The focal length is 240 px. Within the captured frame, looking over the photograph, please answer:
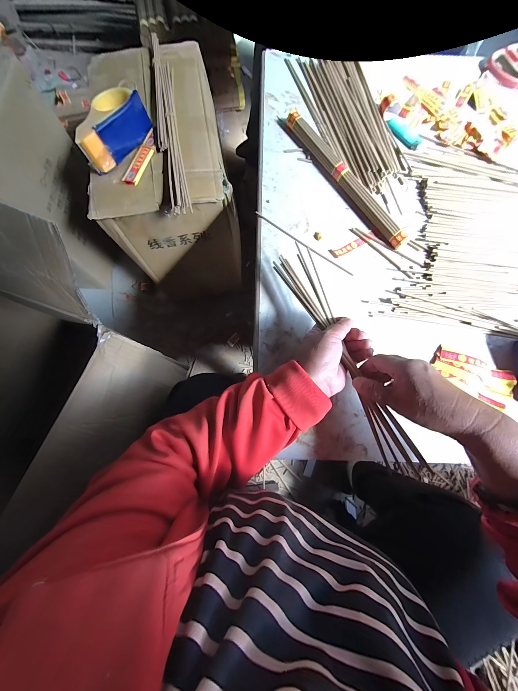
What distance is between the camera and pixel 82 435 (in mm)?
370

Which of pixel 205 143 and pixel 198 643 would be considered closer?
pixel 198 643

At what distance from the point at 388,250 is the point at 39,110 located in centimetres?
82.8

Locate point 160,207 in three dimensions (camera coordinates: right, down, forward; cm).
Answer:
(-19.4, -27.1, 47.6)

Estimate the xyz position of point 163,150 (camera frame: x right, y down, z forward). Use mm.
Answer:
(-184, -375, 464)

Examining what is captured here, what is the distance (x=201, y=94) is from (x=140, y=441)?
70.2 centimetres

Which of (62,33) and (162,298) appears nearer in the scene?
(162,298)

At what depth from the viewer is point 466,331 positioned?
375 mm

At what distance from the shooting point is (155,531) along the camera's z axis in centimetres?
18.9

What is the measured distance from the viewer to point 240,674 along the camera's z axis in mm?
121

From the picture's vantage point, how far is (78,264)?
702mm

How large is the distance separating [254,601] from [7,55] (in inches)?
37.81

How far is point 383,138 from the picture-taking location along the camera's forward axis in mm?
452

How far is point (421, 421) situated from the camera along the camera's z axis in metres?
0.240

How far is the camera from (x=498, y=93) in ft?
1.563

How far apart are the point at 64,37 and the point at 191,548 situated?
184.2 cm

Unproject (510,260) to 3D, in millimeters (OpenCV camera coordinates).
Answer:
(407, -138, 390)

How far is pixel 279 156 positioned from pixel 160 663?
0.603m

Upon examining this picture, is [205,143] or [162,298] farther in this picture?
[162,298]

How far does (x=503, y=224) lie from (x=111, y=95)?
29.45 inches

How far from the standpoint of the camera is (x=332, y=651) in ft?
0.478

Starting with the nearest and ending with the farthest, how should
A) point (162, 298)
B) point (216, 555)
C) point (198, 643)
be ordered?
point (198, 643), point (216, 555), point (162, 298)

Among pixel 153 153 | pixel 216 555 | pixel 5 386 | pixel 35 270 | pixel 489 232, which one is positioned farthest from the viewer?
pixel 5 386
